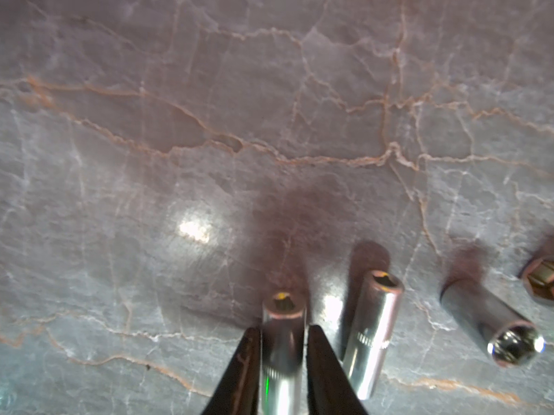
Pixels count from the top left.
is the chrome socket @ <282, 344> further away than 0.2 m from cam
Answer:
no
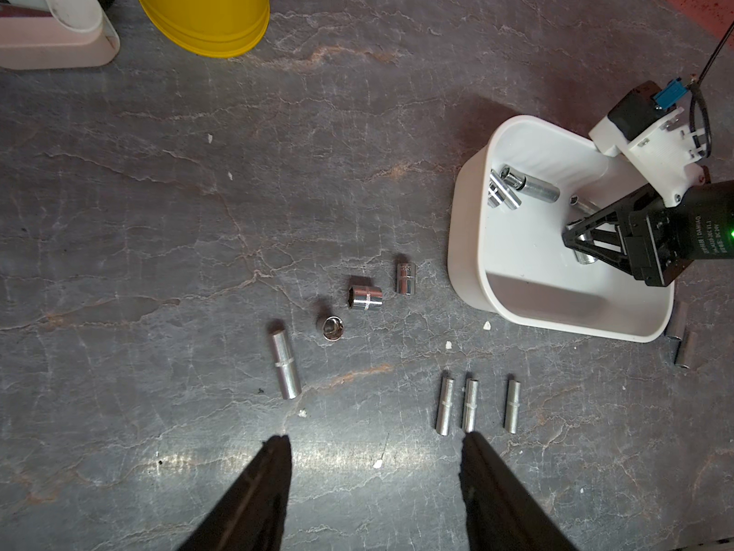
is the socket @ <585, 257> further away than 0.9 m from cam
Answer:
no
